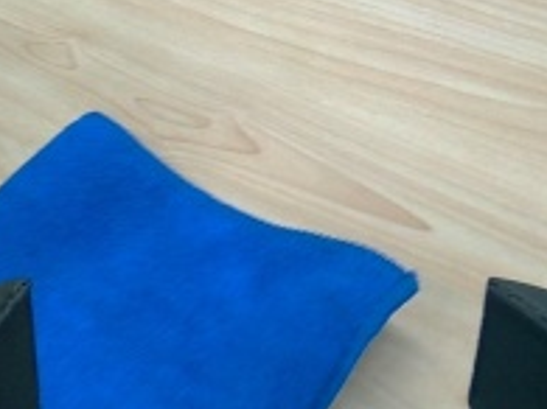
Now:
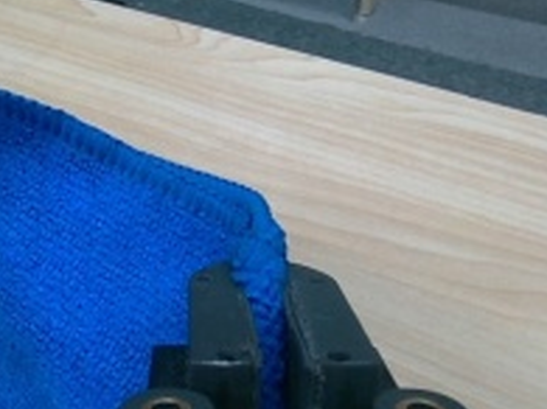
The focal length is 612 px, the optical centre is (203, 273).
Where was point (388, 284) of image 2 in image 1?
[442, 125]
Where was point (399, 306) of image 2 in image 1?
[453, 145]
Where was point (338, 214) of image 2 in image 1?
[391, 59]
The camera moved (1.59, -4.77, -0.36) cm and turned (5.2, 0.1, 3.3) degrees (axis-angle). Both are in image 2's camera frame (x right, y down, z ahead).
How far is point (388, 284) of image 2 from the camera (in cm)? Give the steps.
Same point in image 1: (442, 125)
Lens distortion: small
Corrected for the turn = (442, 125) rotated by (-5.2, -0.1, -3.3) degrees = (429, 170)
Shift in y = 170 - 284 = -114 px
Pixels from centre = 170 - 273 = -103 px
Depth = (focal length × move down - pixels from centre × move ahead) / shift = (612 × (-4.77) - (-103) × (-0.36)) / (-114) = (-2919.24 - 37.08) / (-114) = -2956.32 / (-114) = 25.9 cm
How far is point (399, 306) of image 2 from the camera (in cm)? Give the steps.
Same point in image 1: (453, 145)
Lens distortion: small
Corrected for the turn = (453, 145) rotated by (-5.2, -0.1, -3.3) degrees = (442, 188)
Shift in y = 188 - 306 = -118 px
Pixels from centre = 188 - 273 = -85 px
Depth = (focal length × move down - pixels from centre × move ahead) / shift = (612 × (-4.77) - (-85) × (-0.36)) / (-118) = (-2919.24 - 30.6) / (-118) = -2949.84 / (-118) = 25.0 cm
